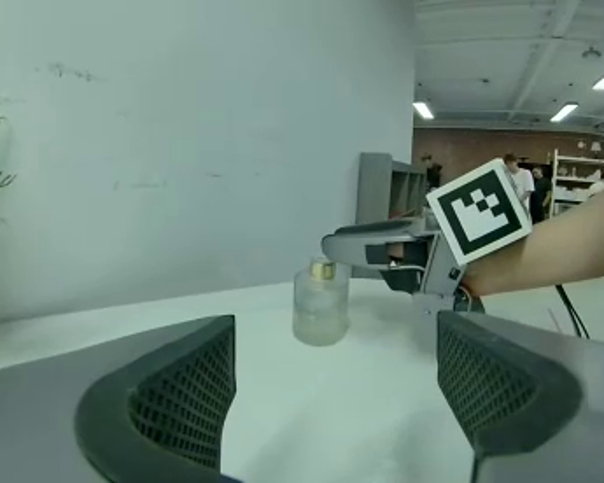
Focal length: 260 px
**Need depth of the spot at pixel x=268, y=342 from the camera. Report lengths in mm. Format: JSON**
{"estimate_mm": 340}

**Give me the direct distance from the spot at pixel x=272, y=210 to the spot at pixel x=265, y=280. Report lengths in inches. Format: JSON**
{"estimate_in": 7.4}

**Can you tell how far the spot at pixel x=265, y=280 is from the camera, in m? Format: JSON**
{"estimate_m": 0.721}

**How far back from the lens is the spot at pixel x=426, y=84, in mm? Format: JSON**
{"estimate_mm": 3549}

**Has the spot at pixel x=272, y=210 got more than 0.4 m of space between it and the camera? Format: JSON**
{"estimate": true}

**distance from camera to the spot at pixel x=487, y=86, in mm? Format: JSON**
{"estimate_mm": 3148}

